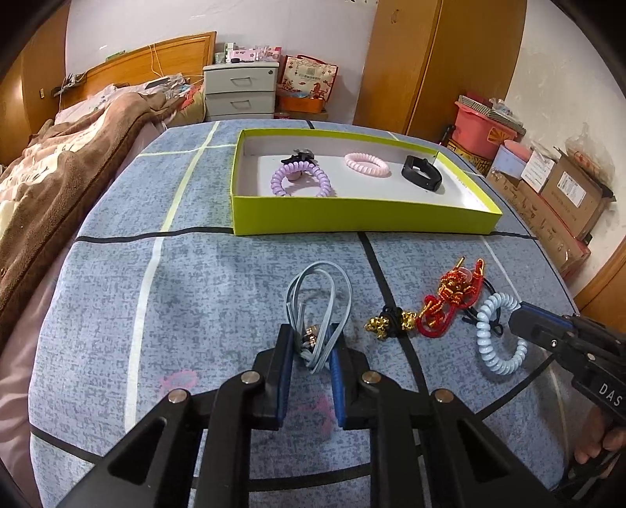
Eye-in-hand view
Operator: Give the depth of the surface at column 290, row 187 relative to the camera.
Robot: Around 21.4 cm
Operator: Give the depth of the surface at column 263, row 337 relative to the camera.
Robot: Around 12.5 cm
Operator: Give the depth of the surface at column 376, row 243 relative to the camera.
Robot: Around 18.3 cm
